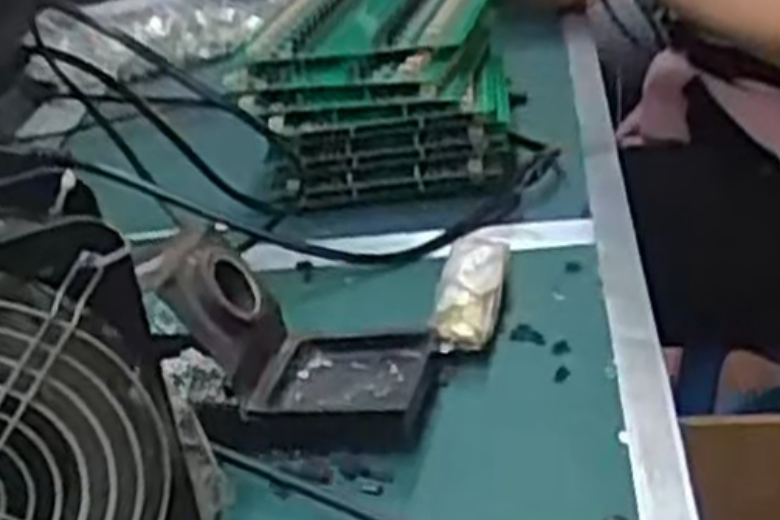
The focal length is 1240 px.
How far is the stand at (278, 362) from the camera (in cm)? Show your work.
Edge pixels: (138, 271), (428, 408)
Real size ~ 13.4 cm
Apparent size = sqrt((428 - 138)**2 + (408 - 271)**2) = 321 px
Depth = focal length * real size / apparent size = 1240 * 13.4 / 321 = 51.8 cm
